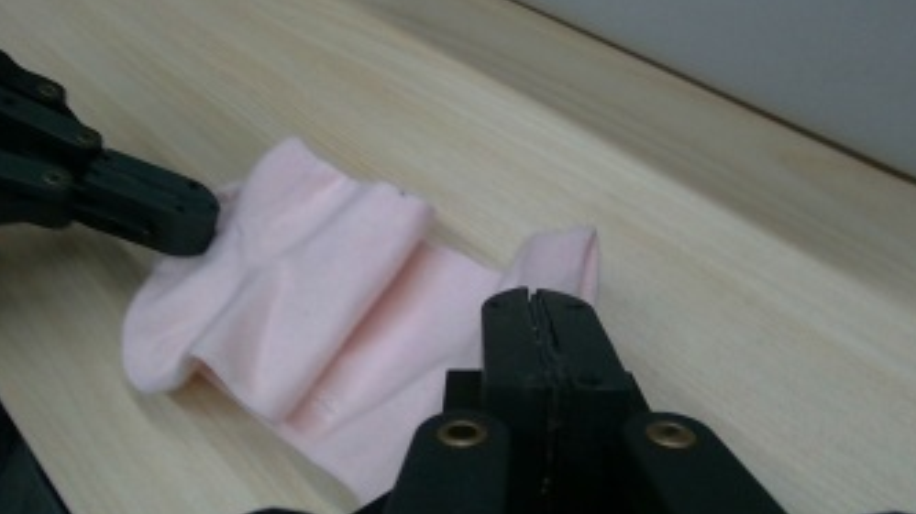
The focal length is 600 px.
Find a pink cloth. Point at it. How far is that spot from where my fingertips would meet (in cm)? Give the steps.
Where the fingertips would meet: at (527, 336), depth ≈ 11.2 cm
Pink cloth: at (320, 311), depth ≈ 17.8 cm
Ahead = object depth − fingertip depth = 17.8 − 11.2 = 6.6 cm
Right of the fingertips ≈ -5.6 cm
Down from the fingertips ≈ -0.4 cm
Straight-line distance = √(ahead² + right² + down²) = √(6.6² + (-5.6)² + (-0.4)²) = 8.7 cm
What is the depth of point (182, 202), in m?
0.198
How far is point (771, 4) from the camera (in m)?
0.179
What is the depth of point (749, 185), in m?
0.204
